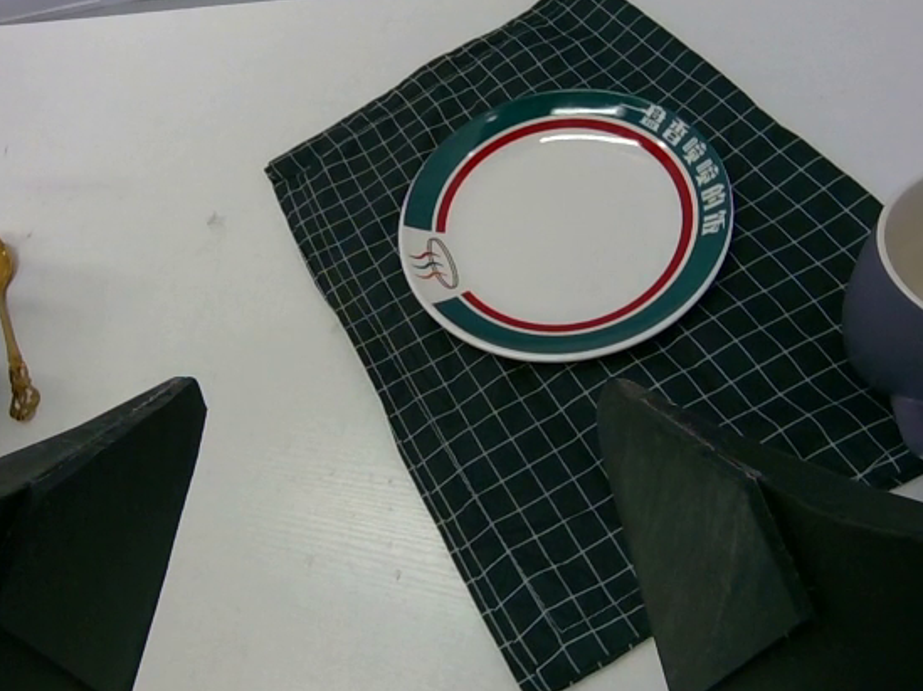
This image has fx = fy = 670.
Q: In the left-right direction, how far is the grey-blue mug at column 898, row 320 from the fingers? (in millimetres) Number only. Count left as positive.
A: -200
